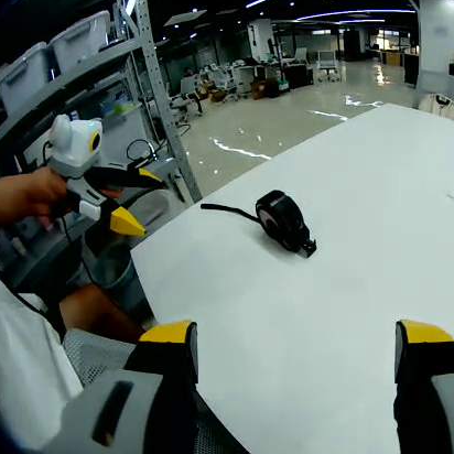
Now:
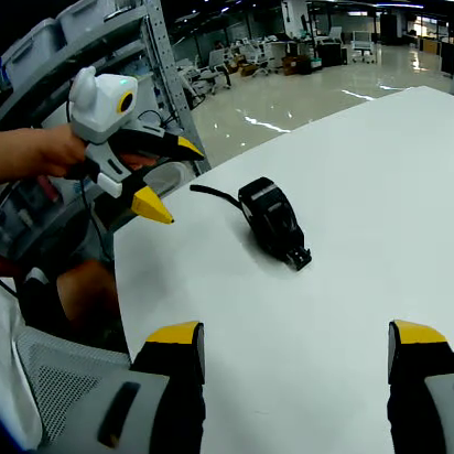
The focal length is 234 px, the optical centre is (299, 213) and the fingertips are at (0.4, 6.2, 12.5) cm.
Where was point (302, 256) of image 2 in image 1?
[310, 246]
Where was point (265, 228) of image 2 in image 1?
[283, 227]
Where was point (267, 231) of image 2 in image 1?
[284, 230]
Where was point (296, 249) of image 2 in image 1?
[305, 241]
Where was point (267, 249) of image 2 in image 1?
[283, 244]
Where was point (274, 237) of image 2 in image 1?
[290, 233]
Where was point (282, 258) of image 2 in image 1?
[294, 249]
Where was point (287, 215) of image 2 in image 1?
[297, 216]
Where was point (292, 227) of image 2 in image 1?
[301, 225]
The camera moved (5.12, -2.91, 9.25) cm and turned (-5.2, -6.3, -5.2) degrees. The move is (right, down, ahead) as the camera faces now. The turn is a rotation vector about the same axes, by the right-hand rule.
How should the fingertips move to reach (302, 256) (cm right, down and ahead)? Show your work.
In image 1: (310, 246)
Lens distortion: small
Without the rotation = (310, 246) rotated by (5.2, 6.3, 5.2) degrees = (334, 227)
Shift in x = 334 - 302 = 32 px
Pixels from centre = 334 - 299 = 35 px
Depth = (focal length * move right - pixels from centre * move ahead) / shift = (234 * 5.12 - 35 * 9.25) / 32 = (1198.08 - 323.75) / 32 = 874.33 / 32 = 27.3 cm
Right of the camera = (x - centre x) * depth / focal length = (302 - 299) * 27.3 / 234 = 0.4 cm
Down from the camera = (y - centre y) * depth / focal length = (256 - 213) * 27.3 / 234 = 5.0 cm
Offset = (right, down, depth) - fingertips = (0.4, 5.0, 27.3) - (0.4, 6.2, 12.5) = (0.0, -1.2, 14.8) cm
Would closing now pinch that exact spot? no
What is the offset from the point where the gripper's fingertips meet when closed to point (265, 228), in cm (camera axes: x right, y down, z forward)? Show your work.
In image 1: (283, 227)
Lens distortion: small
Without the rotation = (283, 227) rotated by (5.2, 6.3, 5.2) degrees = (309, 205)
Shift in x = 309 - 265 = 44 px
Pixels from centre = 309 - 299 = 10 px
Depth = (focal length * move right - pixels from centre * move ahead) / shift = (234 * 5.12 - 10 * 9.25) / 44 = (1198.08 - 92.5) / 44 = 1105.58 / 44 = 25.1 cm
Right of the camera = (x - centre x) * depth / focal length = (265 - 299) * 25.1 / 234 = -3.6 cm
Down from the camera = (y - centre y) * depth / focal length = (228 - 213) * 25.1 / 234 = 1.6 cm
Offset = (right, down, depth) - fingertips = (-3.6, 1.6, 25.1) - (0.4, 6.2, 12.5) = (-4.0, -4.6, 12.6) cm
Would closing now pinch that exact spot? no
